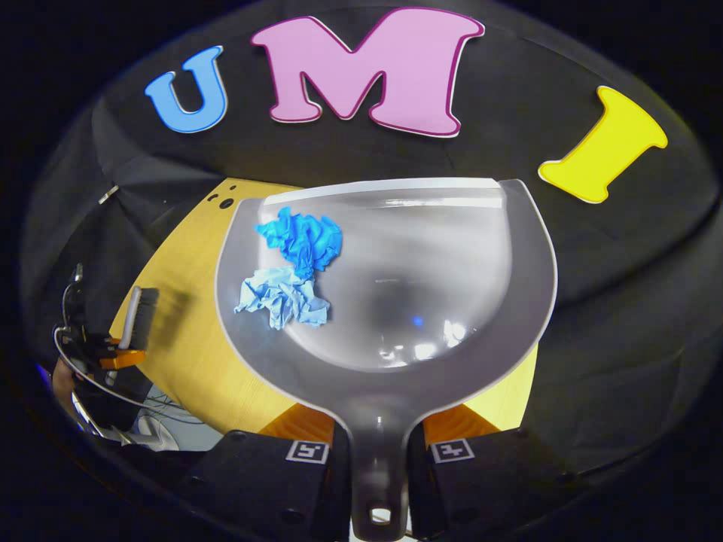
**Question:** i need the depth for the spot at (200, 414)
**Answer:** 0.212 m

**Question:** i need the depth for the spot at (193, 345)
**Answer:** 0.271 m

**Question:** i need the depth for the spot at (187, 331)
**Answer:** 0.284 m

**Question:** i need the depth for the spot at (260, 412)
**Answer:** 0.223 m

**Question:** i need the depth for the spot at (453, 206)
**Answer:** 0.151 m

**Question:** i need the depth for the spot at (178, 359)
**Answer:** 0.256 m

